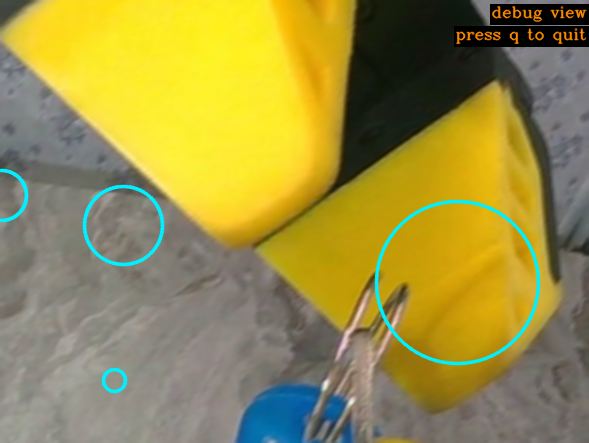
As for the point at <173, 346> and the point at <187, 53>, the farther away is the point at <173, 346>.
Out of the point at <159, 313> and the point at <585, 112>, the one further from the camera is the point at <585, 112>.
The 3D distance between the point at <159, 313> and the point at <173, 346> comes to 36 mm.
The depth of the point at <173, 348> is 629 mm.
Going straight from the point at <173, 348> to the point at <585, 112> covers 512 mm.
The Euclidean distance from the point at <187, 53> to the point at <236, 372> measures 559 mm.
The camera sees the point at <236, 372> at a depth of 626 mm.
